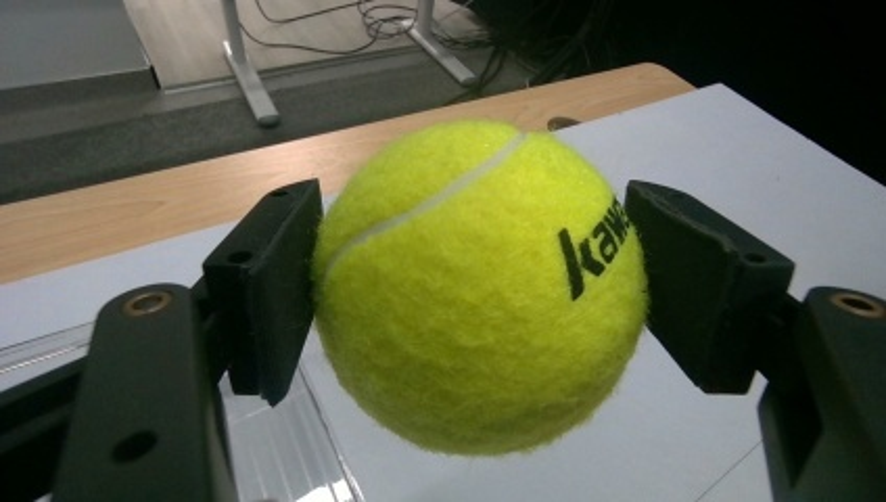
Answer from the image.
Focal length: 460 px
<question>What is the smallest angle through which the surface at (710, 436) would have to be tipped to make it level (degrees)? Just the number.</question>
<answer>0</answer>
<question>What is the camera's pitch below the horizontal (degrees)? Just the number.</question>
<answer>48</answer>
